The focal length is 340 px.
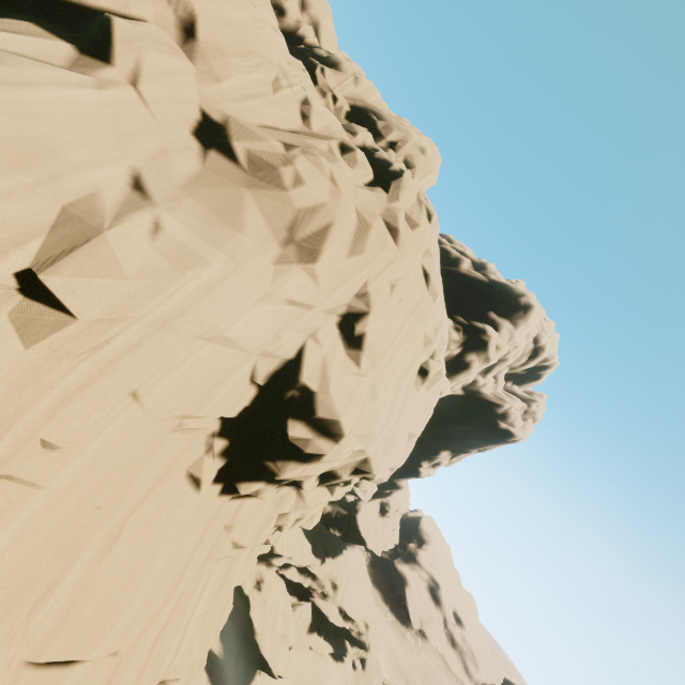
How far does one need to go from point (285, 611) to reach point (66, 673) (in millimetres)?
34473

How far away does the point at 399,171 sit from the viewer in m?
14.8

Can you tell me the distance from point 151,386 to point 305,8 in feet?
101

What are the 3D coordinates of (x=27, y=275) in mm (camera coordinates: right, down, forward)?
(-3998, -848, 4344)

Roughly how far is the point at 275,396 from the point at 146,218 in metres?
5.68

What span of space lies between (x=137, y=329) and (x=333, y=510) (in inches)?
1867

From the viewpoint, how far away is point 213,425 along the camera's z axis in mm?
8984

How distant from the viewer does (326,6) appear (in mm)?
25672

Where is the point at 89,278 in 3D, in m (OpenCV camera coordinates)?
(-3.46, -0.87, 4.68)

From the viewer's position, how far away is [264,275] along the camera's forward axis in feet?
23.5

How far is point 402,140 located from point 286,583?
162ft

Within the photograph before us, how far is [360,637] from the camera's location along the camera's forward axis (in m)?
47.8

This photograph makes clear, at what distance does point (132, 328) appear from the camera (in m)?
5.58

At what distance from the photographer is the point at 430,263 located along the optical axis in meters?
13.5

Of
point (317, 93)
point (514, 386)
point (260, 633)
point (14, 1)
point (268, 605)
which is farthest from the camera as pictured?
point (514, 386)

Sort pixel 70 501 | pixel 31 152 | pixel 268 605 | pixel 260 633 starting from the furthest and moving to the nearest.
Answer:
pixel 268 605 → pixel 260 633 → pixel 70 501 → pixel 31 152

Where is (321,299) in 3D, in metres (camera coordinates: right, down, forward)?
(-0.55, -1.14, 9.01)

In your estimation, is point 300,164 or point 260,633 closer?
point 300,164

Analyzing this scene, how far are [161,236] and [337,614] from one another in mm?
53391

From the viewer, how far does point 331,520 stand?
4591 cm

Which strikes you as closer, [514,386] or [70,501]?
[70,501]

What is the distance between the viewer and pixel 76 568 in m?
6.61
